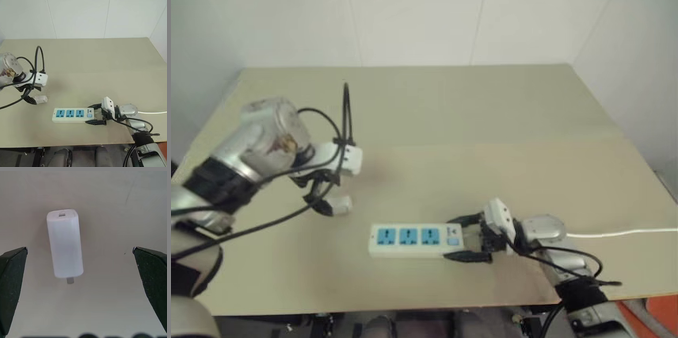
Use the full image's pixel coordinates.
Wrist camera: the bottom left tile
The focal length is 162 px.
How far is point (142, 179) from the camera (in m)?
0.138
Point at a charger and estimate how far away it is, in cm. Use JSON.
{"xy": [65, 243], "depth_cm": 11.9}
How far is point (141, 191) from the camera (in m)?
0.142
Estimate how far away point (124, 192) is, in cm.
14.1
